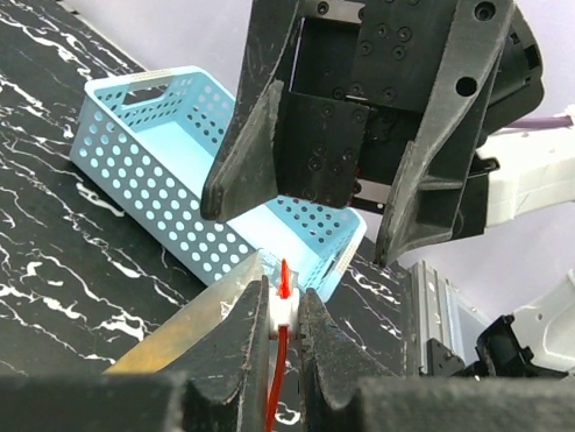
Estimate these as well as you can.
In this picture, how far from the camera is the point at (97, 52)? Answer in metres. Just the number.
0.627
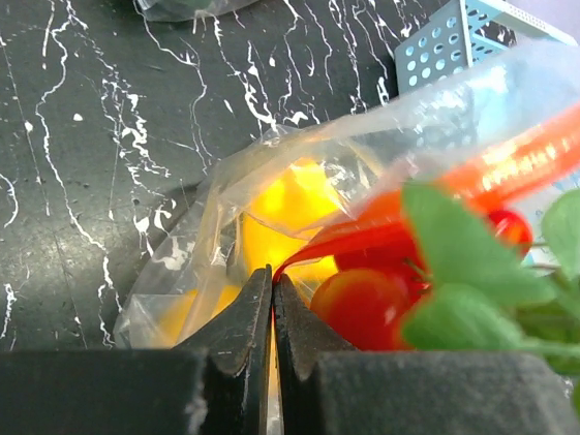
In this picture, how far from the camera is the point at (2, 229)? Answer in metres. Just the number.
0.207
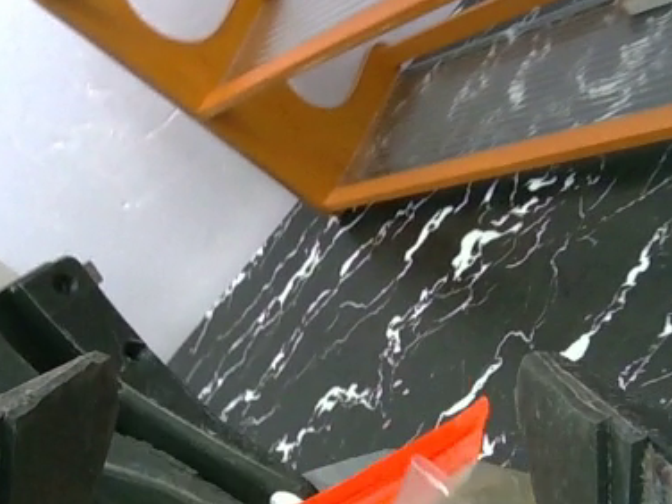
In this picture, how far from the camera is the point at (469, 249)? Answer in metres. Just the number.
0.487
